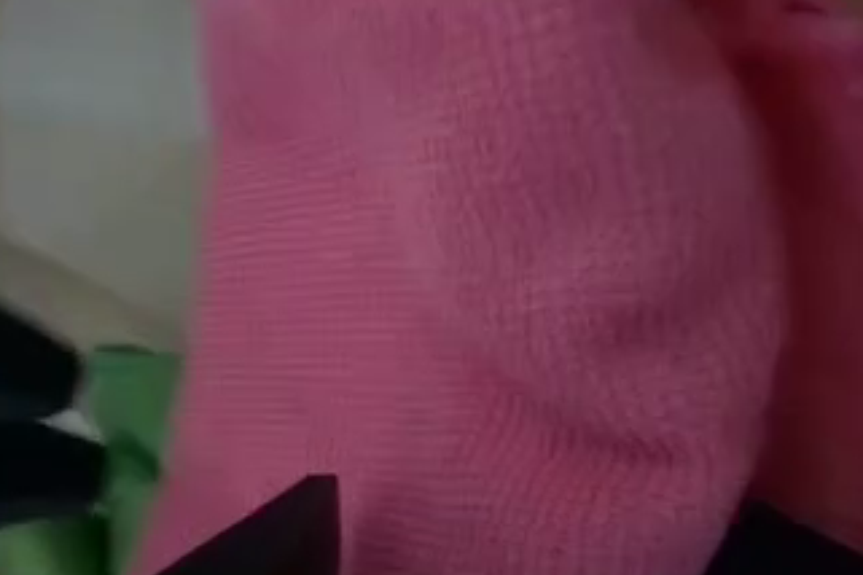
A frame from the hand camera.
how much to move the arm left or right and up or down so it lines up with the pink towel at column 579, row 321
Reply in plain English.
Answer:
0.3 cm to the right and 3.0 cm up, then it's aligned.
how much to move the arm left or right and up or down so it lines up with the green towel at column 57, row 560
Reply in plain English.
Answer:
11.1 cm to the left and 6.8 cm down, then it's aligned.
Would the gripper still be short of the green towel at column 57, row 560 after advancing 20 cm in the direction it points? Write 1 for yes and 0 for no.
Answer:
0
